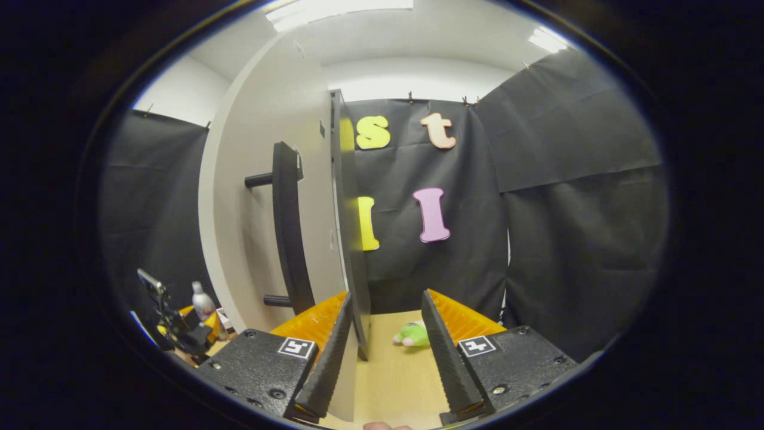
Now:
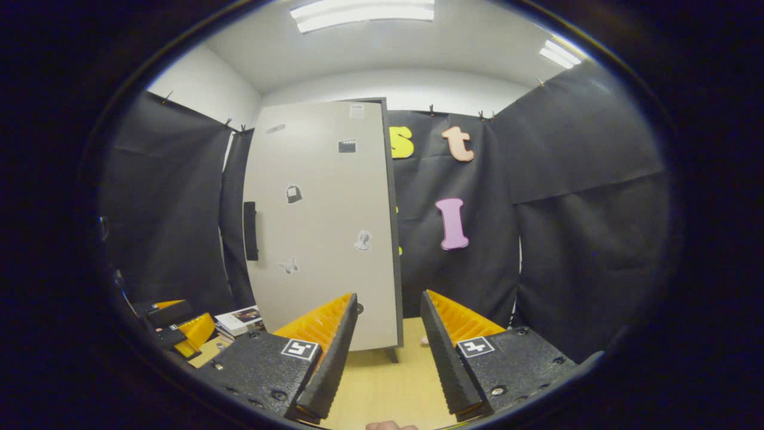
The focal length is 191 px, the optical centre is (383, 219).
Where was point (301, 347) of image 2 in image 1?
on the gripper
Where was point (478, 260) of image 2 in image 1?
[462, 253]
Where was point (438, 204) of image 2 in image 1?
[416, 195]
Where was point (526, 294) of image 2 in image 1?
[515, 288]
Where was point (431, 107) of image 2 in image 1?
[410, 95]
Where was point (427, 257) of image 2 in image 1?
[405, 250]
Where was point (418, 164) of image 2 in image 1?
[395, 153]
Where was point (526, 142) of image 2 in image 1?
[512, 127]
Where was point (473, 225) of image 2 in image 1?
[455, 216]
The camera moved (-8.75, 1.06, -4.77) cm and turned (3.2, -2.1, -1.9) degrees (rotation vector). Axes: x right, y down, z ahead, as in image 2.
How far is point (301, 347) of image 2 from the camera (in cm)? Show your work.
Match in image 1: it moves with the camera, so can't triangulate
Estimated depth ≈ 6.2 cm
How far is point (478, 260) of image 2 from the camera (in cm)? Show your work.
Match in image 1: (462, 253)
Lens distortion: too large to triangulate
Estimated depth ≈ 92.5 cm
